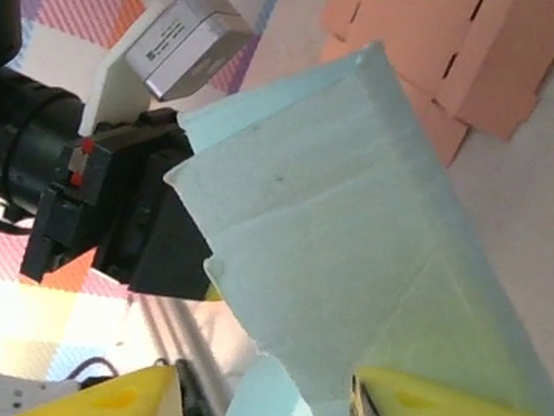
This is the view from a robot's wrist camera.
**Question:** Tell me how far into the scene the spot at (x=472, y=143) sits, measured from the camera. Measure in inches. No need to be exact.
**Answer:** 17

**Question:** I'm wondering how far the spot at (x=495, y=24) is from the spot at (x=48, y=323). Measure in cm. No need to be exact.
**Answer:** 73

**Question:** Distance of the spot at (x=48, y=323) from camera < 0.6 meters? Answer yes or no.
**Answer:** no

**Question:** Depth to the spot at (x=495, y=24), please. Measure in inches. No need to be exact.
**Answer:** 16

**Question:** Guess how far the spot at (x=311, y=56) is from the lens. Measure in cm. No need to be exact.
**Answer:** 64

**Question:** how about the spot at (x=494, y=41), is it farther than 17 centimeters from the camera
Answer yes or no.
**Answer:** yes

